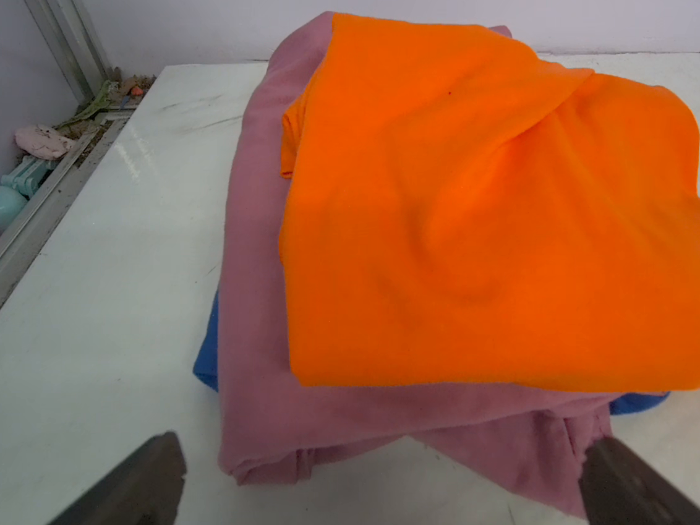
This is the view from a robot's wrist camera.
Q1. left or right for the mauve-pink shirt @ (266, 385)
A1. Left.

Q2. In the tool frame, what's the up-or-down component of the offset to the folded bright orange t-shirt @ (511, 218) from the tool axis?
A2. 2.5 centimetres up.

Q3. Lateral offset direction of the folded bright orange t-shirt @ (511, 218) relative to the TCP: left or right?
A3. Right.

Q4. Give me the depth of the folded bright orange t-shirt @ (511, 218).
A4. 14.3 centimetres.

